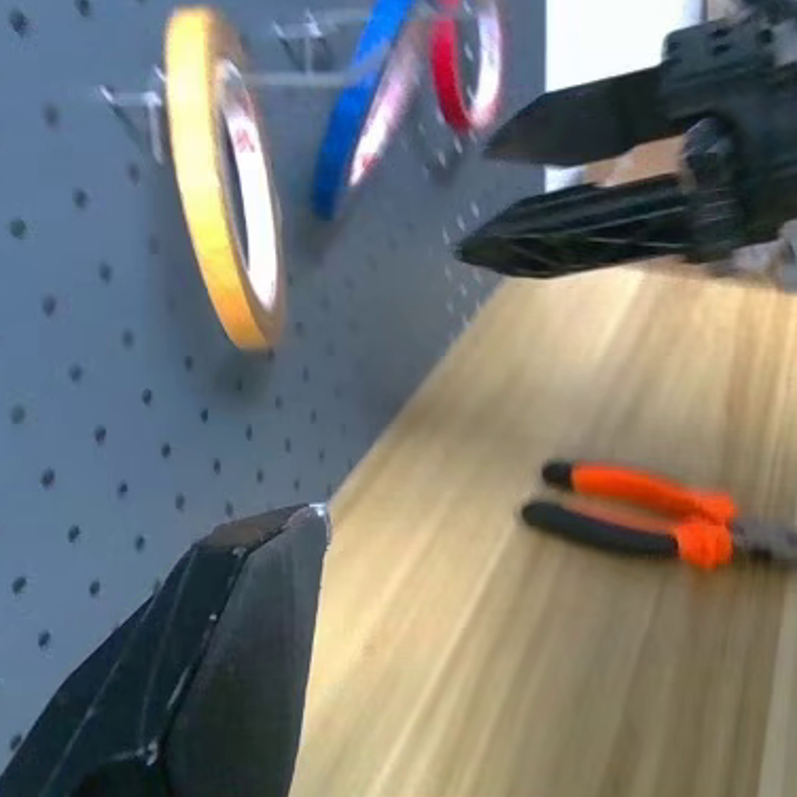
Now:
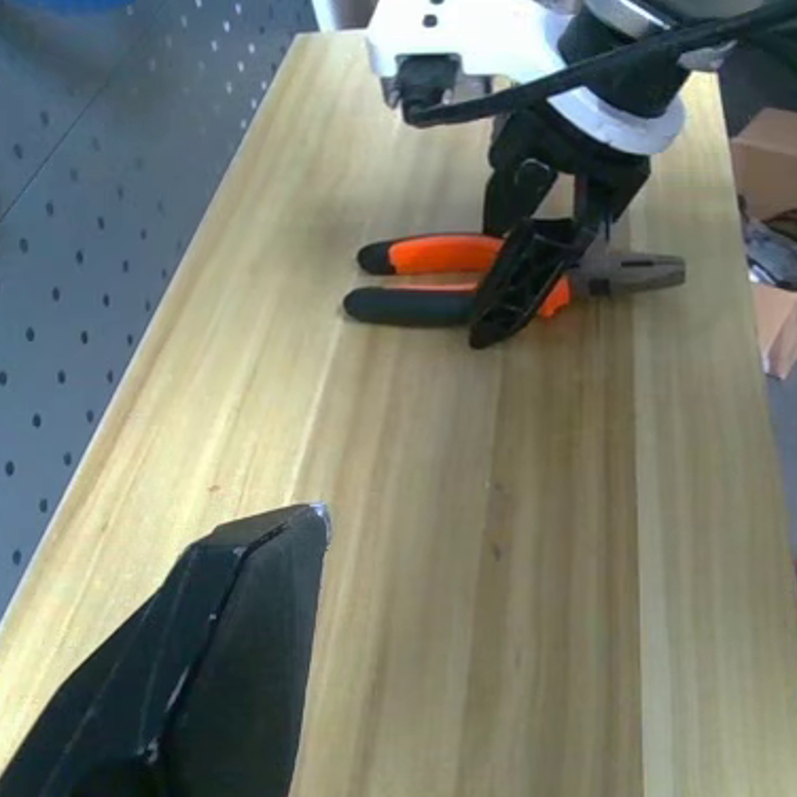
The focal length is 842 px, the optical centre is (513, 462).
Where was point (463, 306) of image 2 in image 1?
[628, 537]
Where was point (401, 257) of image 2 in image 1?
[581, 480]
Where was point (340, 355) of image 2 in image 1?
[507, 555]
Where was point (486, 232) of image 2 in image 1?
[661, 475]
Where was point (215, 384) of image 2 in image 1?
[391, 552]
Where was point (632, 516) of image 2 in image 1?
[753, 790]
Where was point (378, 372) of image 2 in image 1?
[538, 581]
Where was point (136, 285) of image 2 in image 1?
[347, 445]
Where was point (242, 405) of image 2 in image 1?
[411, 579]
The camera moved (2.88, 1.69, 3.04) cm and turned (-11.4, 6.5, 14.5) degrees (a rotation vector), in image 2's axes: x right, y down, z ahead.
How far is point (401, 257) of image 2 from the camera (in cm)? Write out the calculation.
Same point in image 1: (581, 480)
Lens distortion: small
Without the rotation = (581, 480) rotated by (11.4, -6.5, -14.5) degrees = (467, 307)
Shift in x = 467 - 401 = 66 px
Pixels from centre = 467 - 513 = -46 px
Depth = (focal length * move right - pixels from centre * move ahead) / shift = (842 * 2.88 - (-46) * 3.04) / 66 = (2424.96 - (-139.84)) / 66 = 2564.8 / 66 = 38.9 cm
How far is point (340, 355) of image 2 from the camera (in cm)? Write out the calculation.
Same point in image 1: (507, 555)
Lens distortion: small
Without the rotation = (507, 555) rotated by (11.4, -6.5, -14.5) degrees = (414, 399)
Shift in x = 414 - 340 = 74 px
Pixels from centre = 414 - 513 = -99 px
Depth = (focal length * move right - pixels from centre * move ahead) / shift = (842 * 2.88 - (-99) * 3.04) / 74 = (2424.96 - (-300.96)) / 74 = 2725.92 / 74 = 36.8 cm
